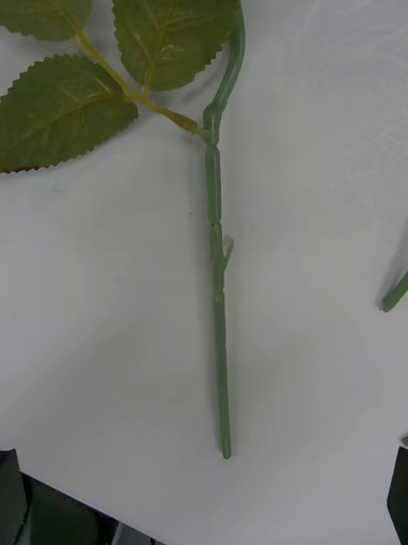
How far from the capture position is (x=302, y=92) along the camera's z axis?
0.146m

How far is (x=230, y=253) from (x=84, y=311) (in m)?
0.071

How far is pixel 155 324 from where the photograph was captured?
0.653ft

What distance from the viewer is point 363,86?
146mm

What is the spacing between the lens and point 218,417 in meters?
0.240

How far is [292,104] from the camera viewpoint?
0.486ft

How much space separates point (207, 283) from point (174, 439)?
4.39 inches

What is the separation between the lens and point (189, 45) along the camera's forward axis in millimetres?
118

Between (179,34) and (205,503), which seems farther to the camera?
(205,503)

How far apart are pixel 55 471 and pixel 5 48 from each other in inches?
9.02

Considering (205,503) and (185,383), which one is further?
(205,503)

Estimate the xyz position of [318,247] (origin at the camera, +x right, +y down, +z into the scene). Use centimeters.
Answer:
(5.0, -1.1, 18.3)

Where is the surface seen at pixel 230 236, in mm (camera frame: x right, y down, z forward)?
(11, -15, 176)

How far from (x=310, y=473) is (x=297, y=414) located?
6.4cm

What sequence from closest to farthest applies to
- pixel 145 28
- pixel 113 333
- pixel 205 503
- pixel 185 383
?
pixel 145 28 → pixel 113 333 → pixel 185 383 → pixel 205 503

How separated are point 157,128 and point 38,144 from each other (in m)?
0.042

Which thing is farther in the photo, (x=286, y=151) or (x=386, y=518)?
(x=386, y=518)

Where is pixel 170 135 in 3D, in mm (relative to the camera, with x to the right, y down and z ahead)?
(-12, -50, 151)

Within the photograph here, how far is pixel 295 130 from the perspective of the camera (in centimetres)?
15.4

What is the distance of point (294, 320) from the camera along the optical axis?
20.5cm

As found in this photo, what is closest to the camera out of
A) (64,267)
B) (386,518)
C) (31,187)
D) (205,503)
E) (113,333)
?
(31,187)

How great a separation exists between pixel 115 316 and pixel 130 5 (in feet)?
0.418

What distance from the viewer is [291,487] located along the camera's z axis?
28.7 centimetres
